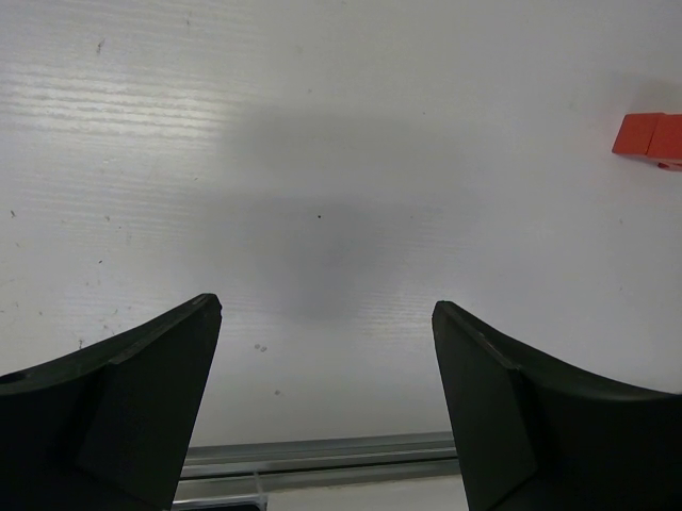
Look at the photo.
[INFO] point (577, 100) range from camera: 30 cm
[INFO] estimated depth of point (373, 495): 35 cm
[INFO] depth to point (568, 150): 31 cm
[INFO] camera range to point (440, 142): 29 cm
